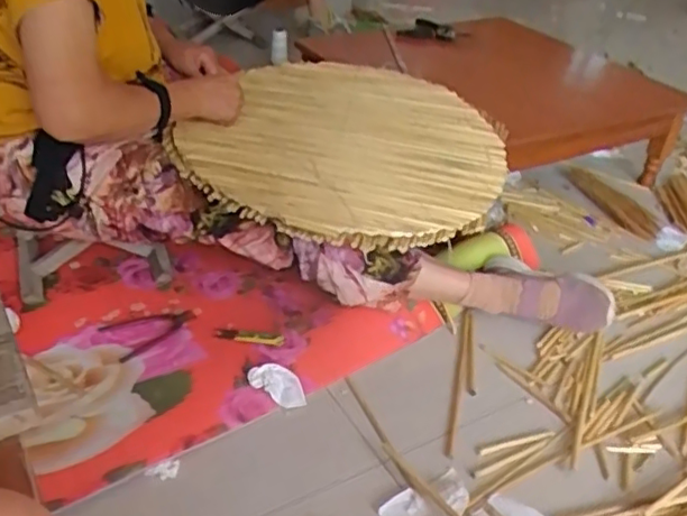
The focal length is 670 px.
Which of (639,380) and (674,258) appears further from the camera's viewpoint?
(674,258)

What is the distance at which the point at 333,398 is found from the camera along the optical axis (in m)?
1.035

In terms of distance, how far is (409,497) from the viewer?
2.916ft

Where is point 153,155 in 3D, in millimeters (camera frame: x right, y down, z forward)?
(-302, -163, 1066)

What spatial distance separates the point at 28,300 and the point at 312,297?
486mm

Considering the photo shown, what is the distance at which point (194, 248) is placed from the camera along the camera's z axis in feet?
4.151

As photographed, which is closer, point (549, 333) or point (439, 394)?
point (439, 394)

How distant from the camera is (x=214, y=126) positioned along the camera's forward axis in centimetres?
112.0

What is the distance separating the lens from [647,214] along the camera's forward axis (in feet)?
5.052

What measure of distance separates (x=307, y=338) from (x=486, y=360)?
0.997 feet

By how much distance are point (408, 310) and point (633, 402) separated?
38.6 cm

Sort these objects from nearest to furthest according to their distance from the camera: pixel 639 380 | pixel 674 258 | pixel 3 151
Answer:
pixel 3 151 → pixel 639 380 → pixel 674 258

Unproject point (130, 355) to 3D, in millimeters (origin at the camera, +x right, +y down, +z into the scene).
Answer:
(-338, 154, 1070)

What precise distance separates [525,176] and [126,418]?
1106mm

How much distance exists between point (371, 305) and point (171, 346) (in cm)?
33.7

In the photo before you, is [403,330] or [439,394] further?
[403,330]

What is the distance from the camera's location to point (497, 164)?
116.7 centimetres

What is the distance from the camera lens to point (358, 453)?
3.125ft

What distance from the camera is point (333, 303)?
1161 millimetres

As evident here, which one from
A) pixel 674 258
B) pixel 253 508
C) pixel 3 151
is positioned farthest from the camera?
pixel 674 258

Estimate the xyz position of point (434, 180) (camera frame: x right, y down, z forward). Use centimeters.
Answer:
(14.9, -12.7, 109.7)

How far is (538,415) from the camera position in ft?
3.364

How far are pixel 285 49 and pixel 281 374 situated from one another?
153.9cm
